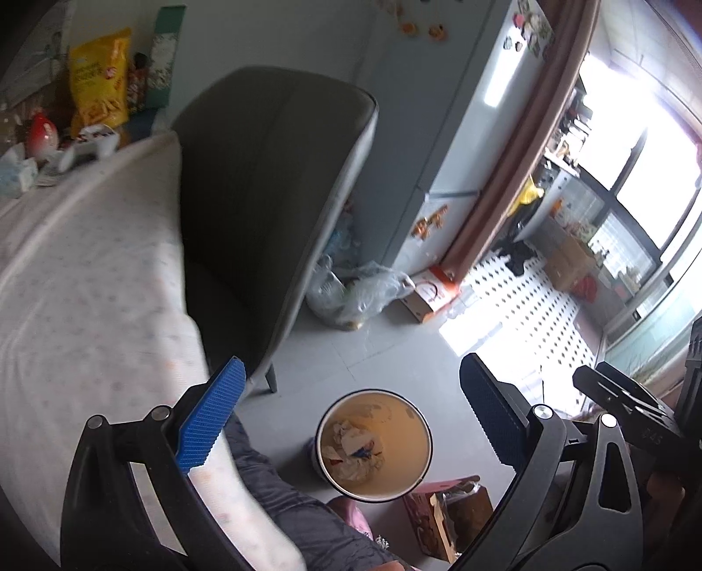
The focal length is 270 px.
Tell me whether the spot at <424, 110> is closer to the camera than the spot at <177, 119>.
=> No.
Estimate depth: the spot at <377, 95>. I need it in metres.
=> 0.830 metres.
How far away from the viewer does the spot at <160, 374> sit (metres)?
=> 0.153 metres.
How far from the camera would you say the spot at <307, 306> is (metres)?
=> 1.106 metres.
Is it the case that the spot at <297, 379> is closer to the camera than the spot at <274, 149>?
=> No.
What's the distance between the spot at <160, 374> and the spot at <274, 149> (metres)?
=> 0.364 metres.
